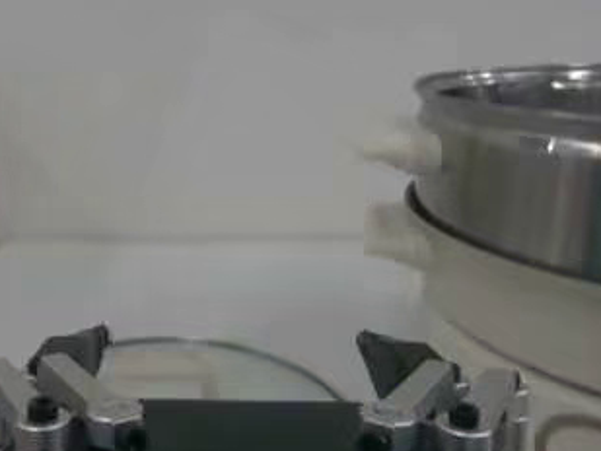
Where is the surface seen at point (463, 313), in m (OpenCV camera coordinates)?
(0.086, 0.047, 0.365)

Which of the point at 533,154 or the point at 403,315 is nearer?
the point at 533,154

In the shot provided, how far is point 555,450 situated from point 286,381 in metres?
0.197

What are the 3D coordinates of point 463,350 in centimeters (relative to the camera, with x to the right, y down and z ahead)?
(8.7, 6.8, 36.8)

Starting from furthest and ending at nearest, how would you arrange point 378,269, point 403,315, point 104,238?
point 104,238
point 378,269
point 403,315

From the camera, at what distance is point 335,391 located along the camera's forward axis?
1.534 feet

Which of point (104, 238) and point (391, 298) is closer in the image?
point (391, 298)

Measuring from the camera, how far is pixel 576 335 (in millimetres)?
314

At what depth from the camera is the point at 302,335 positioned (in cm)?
54.5

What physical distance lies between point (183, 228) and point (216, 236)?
0.040 meters

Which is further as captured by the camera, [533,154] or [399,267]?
[399,267]

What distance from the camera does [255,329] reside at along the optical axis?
1.820 feet

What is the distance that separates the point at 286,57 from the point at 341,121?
0.093 metres

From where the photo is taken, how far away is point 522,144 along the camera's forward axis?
315 millimetres

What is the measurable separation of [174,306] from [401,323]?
0.202 meters

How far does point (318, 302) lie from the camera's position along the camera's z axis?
1.985ft

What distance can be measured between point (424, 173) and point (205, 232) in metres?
0.409

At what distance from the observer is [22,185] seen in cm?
71.8

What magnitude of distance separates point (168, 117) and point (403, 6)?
0.916 ft

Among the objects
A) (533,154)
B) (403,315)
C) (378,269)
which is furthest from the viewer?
(378,269)

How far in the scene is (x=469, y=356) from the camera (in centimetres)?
36.3

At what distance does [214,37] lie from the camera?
0.684 metres

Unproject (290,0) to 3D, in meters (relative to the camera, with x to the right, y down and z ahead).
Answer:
(-0.011, -0.239, 0.678)
